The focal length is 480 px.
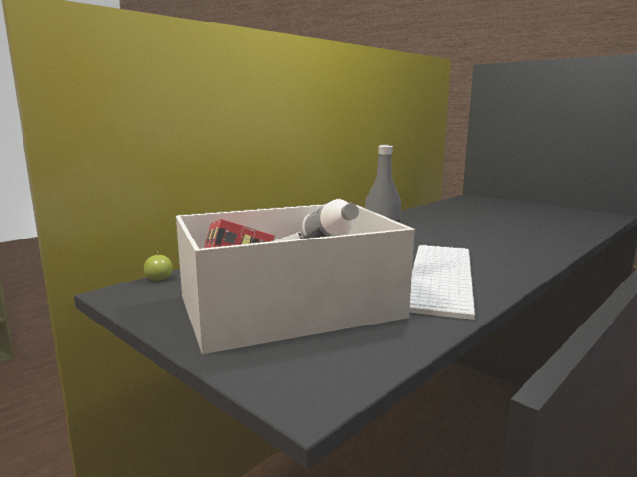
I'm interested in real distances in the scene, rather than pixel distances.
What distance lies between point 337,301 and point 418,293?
21.8 cm

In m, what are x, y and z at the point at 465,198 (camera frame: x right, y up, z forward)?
(0.635, 0.171, 2.090)

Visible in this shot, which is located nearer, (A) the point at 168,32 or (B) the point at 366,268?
(B) the point at 366,268

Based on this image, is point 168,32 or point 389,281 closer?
point 389,281

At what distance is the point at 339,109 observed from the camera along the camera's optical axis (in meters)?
1.67

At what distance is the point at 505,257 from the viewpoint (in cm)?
126.4

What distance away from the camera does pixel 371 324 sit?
86.7cm

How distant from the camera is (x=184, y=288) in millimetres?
929

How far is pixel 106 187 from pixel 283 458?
115.2cm

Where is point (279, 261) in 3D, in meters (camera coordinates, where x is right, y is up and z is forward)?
(-0.062, -0.037, 0.770)

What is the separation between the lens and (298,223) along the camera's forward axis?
104.2 cm

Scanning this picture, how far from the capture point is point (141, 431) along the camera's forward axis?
4.328ft

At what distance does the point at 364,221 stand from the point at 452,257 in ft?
1.03

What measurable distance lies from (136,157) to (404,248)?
2.317 feet

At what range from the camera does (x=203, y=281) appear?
2.398 ft

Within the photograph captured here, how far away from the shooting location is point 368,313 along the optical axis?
0.86 m
